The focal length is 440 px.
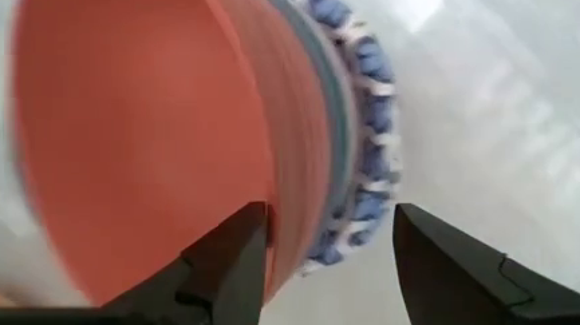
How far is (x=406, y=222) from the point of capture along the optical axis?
0.093 meters

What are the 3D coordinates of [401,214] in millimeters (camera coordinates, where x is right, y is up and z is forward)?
(25, -12, 98)

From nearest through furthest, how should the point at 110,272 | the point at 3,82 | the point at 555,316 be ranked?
the point at 555,316
the point at 110,272
the point at 3,82

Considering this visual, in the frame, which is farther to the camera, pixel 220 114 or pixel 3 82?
pixel 3 82

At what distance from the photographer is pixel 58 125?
20.5 centimetres

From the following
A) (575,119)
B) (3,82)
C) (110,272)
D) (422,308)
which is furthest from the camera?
(3,82)

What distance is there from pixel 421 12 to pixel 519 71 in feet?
0.235

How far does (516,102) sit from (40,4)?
0.871 feet

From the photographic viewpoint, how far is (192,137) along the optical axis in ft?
0.710

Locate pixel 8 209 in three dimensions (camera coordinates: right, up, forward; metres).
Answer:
(-0.247, -0.041, 0.379)

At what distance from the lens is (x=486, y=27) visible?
272 millimetres

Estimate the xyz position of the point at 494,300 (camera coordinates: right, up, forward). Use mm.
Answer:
(29, -19, 62)

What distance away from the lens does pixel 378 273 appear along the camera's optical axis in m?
0.309

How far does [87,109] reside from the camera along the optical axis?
0.209m

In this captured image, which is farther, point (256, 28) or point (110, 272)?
point (110, 272)

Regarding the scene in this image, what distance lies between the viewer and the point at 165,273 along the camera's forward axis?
69mm

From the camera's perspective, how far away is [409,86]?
0.940 ft

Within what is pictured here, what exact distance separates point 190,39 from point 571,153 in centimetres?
23.7

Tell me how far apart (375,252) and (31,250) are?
0.296m

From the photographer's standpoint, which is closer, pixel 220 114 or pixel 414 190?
pixel 220 114

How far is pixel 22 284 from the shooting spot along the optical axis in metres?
0.386

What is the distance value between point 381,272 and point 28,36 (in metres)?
0.253

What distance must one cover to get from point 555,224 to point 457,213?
0.059m
